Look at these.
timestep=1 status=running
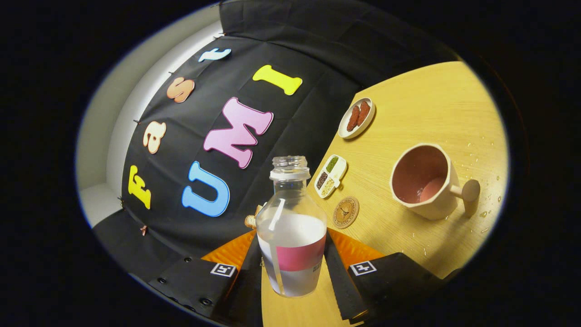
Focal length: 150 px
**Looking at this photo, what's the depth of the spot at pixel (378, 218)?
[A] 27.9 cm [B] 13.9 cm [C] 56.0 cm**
[A] 27.9 cm

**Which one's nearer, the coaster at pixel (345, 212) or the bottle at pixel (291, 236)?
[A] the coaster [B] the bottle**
[B] the bottle

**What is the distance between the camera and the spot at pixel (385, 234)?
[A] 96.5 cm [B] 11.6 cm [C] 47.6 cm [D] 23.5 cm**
[D] 23.5 cm

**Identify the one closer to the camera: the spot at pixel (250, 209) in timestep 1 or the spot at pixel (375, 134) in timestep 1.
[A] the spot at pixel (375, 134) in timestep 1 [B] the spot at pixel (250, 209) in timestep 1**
[A] the spot at pixel (375, 134) in timestep 1

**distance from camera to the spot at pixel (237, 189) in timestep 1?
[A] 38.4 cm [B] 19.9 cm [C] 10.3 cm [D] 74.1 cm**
[D] 74.1 cm

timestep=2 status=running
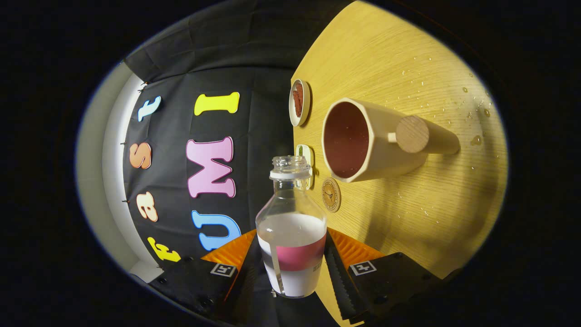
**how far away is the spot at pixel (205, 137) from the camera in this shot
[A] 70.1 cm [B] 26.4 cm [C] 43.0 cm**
[A] 70.1 cm

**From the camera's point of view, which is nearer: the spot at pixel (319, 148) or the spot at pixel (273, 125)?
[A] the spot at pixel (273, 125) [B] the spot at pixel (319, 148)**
[B] the spot at pixel (319, 148)

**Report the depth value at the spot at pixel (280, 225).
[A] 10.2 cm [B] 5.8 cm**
[A] 10.2 cm

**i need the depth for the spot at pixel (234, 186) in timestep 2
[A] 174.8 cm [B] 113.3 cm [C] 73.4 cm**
[C] 73.4 cm

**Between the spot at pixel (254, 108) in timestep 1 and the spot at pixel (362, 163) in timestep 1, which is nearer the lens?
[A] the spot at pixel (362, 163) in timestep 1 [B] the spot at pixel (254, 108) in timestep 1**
[A] the spot at pixel (362, 163) in timestep 1

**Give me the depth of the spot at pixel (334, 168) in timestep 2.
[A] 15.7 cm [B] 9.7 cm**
[A] 15.7 cm

